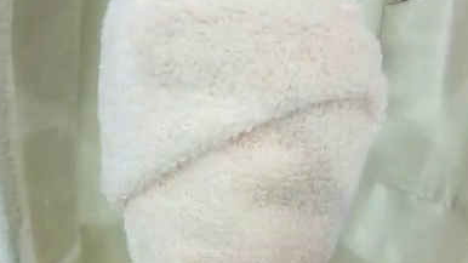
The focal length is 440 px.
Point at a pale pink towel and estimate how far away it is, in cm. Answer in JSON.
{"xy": [238, 155], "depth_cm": 9.2}
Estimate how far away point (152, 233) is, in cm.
10.0
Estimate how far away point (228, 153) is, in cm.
9.2
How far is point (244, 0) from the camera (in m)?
0.089
